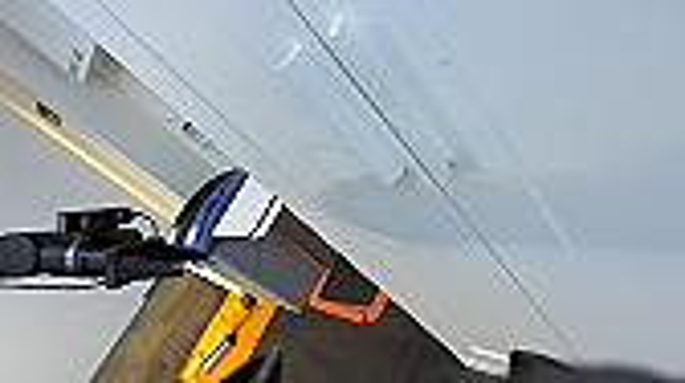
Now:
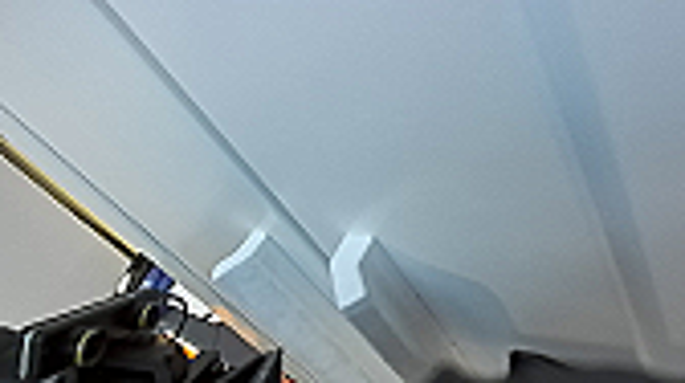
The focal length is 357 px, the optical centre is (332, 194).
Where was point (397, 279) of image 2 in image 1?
[353, 39]
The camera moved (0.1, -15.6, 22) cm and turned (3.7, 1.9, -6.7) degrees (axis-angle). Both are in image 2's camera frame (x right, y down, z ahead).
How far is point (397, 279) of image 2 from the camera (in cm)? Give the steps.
Same point in image 1: (353, 39)
Lens distortion: small
With the camera's turn undone = (353, 39) rotated by (-3.7, -1.9, 6.7) degrees = (357, 69)
Disparity in y = 69 - 279 = -210 px
Pixels from centre = 69 - 194 = -125 px
Depth = (focal length * move down - pixels from centre * move ahead) / disparity = (357 * (-15.6) - (-125) * 22) / (-210) = (-5569.2 - (-2750)) / (-210) = -2819.2 / (-210) = 13.4 cm
